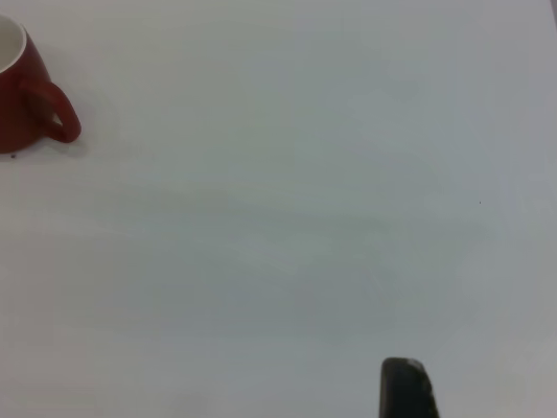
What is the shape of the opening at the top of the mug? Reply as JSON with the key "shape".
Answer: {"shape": "round"}
Is point column 287, row 387 nearer to the camera than point column 275, row 175, or the other way round? Answer in a sentence.
Answer: Between point column 275, row 175 and point column 287, row 387, the lens is nearest to point column 287, row 387.
Need depth of point column 33, row 326 from the camera. Answer in a sentence.
Answer: The range from the camera to point column 33, row 326 is 47.7 centimeters.
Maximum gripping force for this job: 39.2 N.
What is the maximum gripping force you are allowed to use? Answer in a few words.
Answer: 39.2 N
I'm trying to figure out if point column 492, row 93 or the red cup located at column 3, row 88 is closer to the camera. Which? Answer in a sentence.
Answer: Of point column 492, row 93 and the red cup located at column 3, row 88, the one in front from the camera's view is the red cup located at column 3, row 88.
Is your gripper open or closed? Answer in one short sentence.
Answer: I can't tell, because only one dark tip is visible at the bottom edge.
Give me the range from the camera to point column 164, row 346. Answer in a sentence.
Answer: In this image, the depth of point column 164, row 346 is roughly 47.4 centimeters.
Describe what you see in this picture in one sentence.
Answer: A dark red mug with a handle sits at the upper left edge of a mostly empty pale surface, and a black object, possibly a gripper finger, pokes in at the bottom right.
